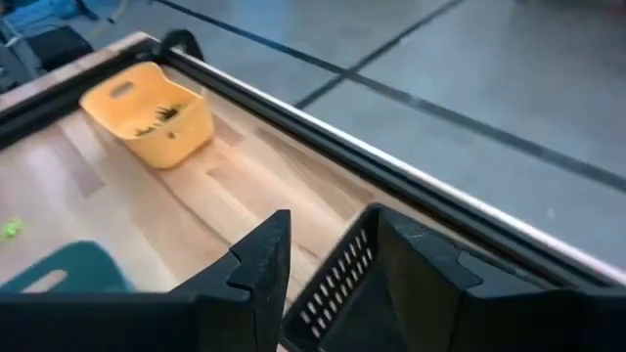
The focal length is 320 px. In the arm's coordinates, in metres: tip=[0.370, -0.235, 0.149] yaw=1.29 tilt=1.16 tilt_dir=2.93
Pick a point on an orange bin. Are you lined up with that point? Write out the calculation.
Orange bin: pixel (151, 111)
Where the gripper would land if it went straight down: below the picture
Offset right in the picture ≈ -0.252 m
Offset up in the picture ≈ 0.303 m
Picture right, in the arm's axes = (cos(yaw), sin(yaw)) = (cos(1.29), sin(1.29)) = (0.277, 0.961)
Picture up, in the arm's axes = (-sin(yaw), cos(yaw)) = (-0.961, 0.277)
Move = offset right * picture right + offset up * picture up = -0.252 * (0.277, 0.961) + 0.303 * (-0.961, 0.277) = (-0.361, -0.158) m
Goal = tip + move = (0.370, -0.235) + (-0.361, -0.158) = (0.009, -0.393) m
Distance to move = sqrt((-0.361)^2 + (-0.158)^2) = 0.394 m
Lined up (within 0.02 m)? 0.394 >= 0.02, so no
